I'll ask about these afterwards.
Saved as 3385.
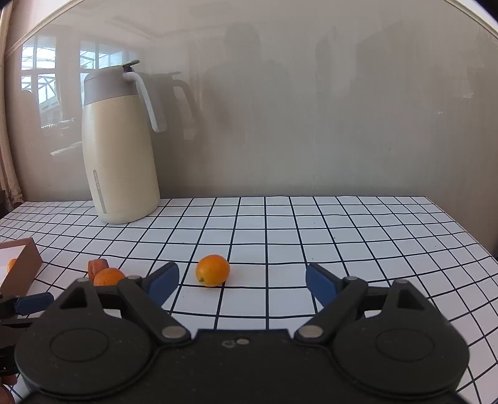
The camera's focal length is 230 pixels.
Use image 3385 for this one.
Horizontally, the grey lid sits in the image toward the left.
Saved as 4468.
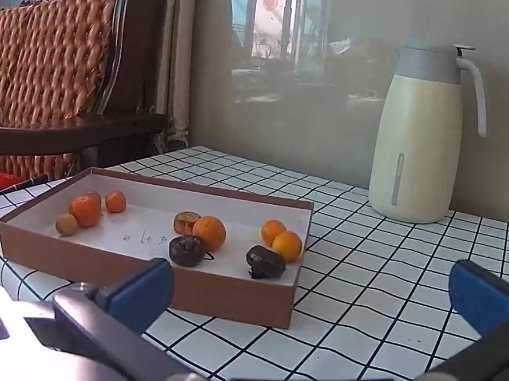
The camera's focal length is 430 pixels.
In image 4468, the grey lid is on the right.
